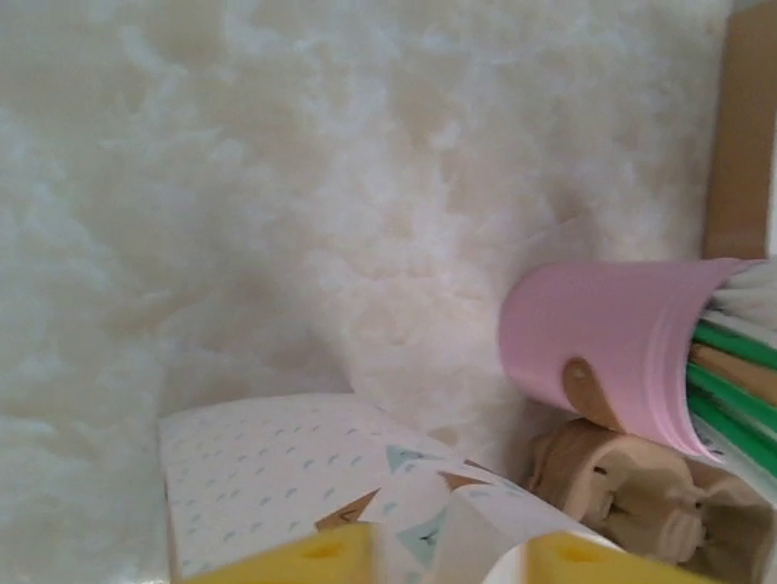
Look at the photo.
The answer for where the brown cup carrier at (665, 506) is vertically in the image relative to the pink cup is down.
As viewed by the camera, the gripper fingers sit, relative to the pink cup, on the left.
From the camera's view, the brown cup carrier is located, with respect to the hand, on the right.
